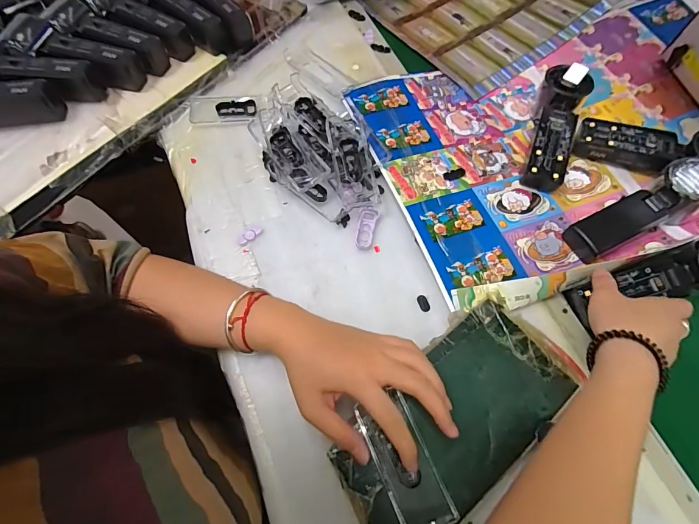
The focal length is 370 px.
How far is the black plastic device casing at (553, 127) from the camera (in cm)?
44.6
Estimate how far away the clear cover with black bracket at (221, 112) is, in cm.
46.7
